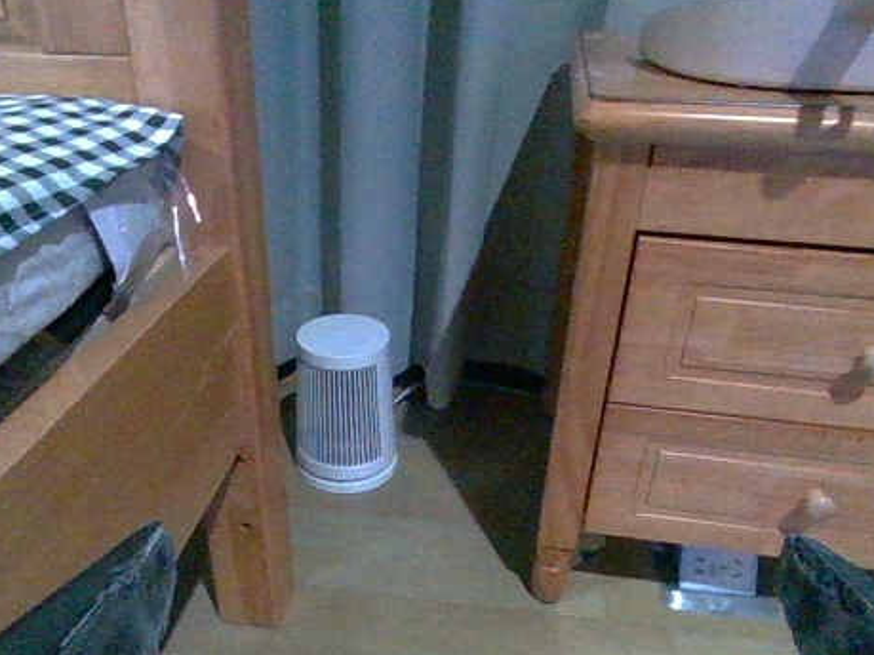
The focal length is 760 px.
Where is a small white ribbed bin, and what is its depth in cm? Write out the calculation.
Position in the image: (345, 402)
Edge pixels: (347, 315), (347, 492)
Size in the image = 492 − 315 = 177 px
Real size ≈ 21.5 cm
Depth = focal length × real size / size in the image = 760 × 21.5 / 177 = 92.3 cm
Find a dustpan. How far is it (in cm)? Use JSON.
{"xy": [808, 37], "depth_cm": 49.6}
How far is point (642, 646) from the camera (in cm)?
73.5
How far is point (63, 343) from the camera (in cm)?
37.0
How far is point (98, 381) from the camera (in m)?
0.352
